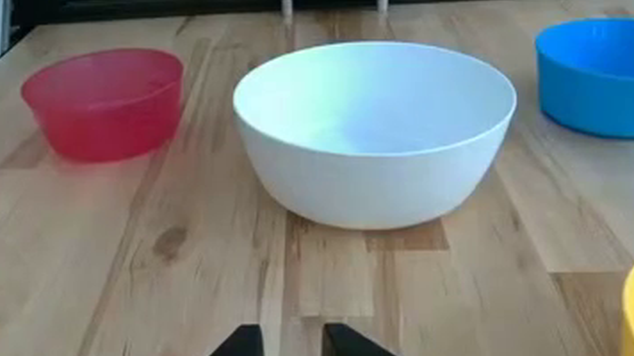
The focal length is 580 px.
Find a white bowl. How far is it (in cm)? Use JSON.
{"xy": [378, 129], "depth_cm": 40.3}
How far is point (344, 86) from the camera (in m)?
0.404
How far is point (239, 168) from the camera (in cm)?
40.1
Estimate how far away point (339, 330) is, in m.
0.103
